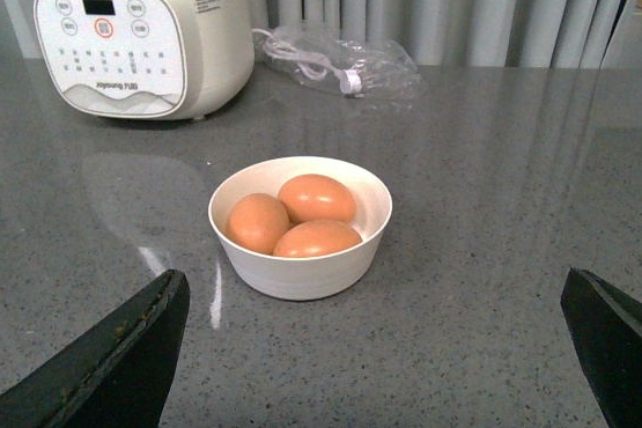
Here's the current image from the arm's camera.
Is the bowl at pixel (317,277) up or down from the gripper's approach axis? It's down.
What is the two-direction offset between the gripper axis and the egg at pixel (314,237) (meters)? You'd move 0.018 m left and 0.098 m down.
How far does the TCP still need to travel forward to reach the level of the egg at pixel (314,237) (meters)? Around 0.145 m to go.
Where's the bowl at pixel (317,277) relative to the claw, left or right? From what I can see, left.
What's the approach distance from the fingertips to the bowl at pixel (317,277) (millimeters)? Roughly 128 mm.
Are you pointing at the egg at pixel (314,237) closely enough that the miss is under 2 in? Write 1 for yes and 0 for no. 0
